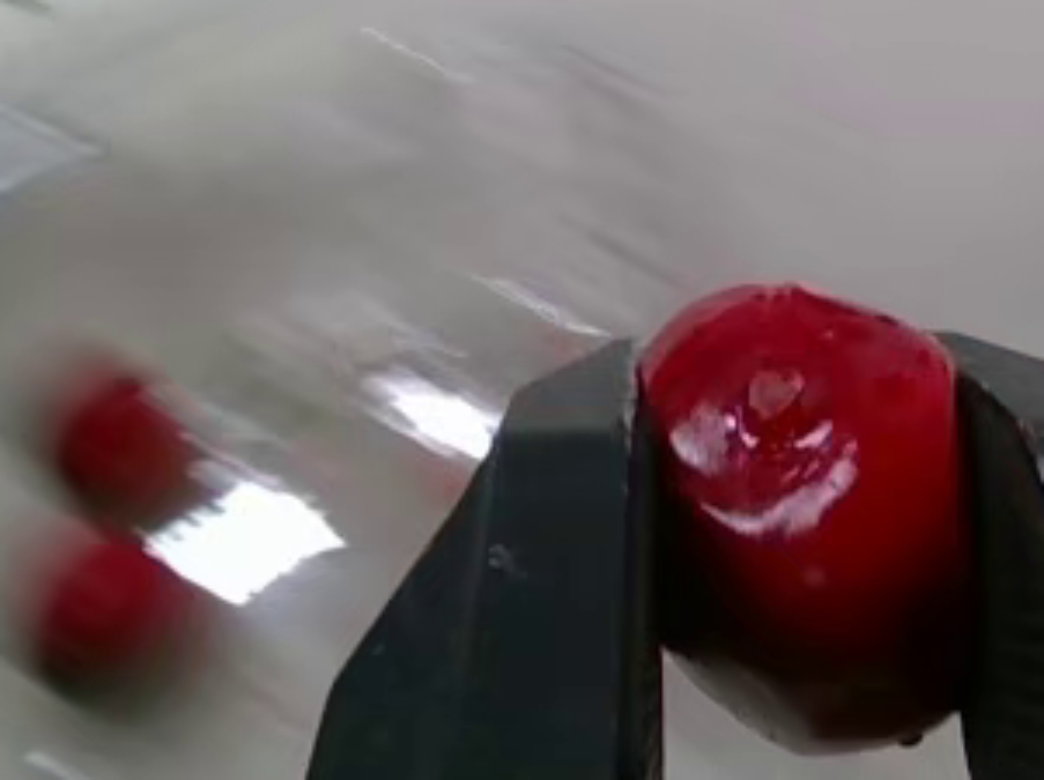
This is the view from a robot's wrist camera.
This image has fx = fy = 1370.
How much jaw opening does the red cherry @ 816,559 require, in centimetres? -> 1.7 centimetres
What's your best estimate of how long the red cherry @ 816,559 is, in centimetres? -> 2.8 centimetres
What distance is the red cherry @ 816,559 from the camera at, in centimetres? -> 7.7 centimetres
